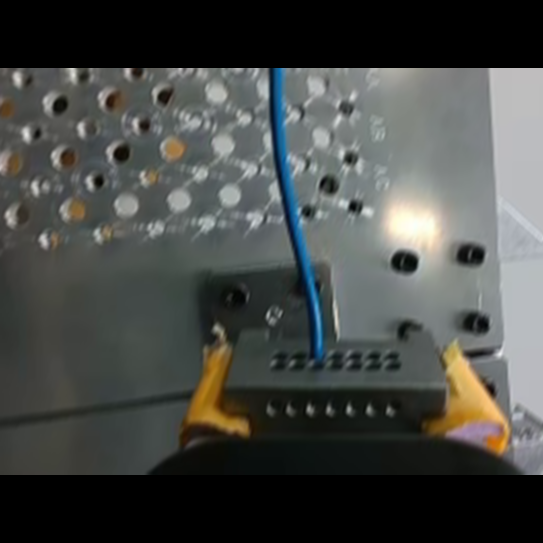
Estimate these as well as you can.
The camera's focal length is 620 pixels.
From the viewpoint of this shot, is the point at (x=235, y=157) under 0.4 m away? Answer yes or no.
Yes

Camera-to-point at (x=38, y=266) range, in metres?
Roughly 0.248 m

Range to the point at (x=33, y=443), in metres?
Roughly 0.254 m

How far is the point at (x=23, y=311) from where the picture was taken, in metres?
Roughly 0.249 m

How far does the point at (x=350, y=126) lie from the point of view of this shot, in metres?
Roughly 0.250 m

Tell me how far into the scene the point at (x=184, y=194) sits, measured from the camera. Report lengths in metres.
Roughly 0.249 m

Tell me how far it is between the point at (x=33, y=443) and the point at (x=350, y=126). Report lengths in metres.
Roughly 0.179 m

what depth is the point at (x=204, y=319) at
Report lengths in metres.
Roughly 0.254 m

